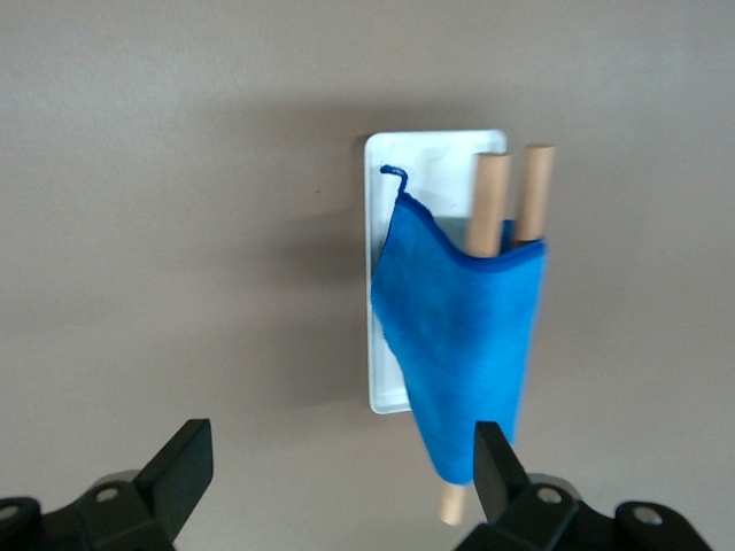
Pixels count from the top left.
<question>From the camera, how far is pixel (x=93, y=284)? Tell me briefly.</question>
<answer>Pixel (x=93, y=284) appears at a camera distance of 32.2 cm.</answer>
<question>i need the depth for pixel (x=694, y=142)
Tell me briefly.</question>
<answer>The distance between the lens and pixel (x=694, y=142) is 37.8 cm.</answer>
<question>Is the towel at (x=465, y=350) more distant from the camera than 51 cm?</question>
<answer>Nope</answer>
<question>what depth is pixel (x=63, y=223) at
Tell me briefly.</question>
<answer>From the lens, pixel (x=63, y=223) is about 30.4 cm away.</answer>
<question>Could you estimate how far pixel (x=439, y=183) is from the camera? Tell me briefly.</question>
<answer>The z-distance from the camera to pixel (x=439, y=183) is 34.1 cm.</answer>
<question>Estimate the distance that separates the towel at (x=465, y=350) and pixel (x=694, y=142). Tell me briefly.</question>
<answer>The vector from the towel at (x=465, y=350) to pixel (x=694, y=142) has a length of 30.5 cm.</answer>
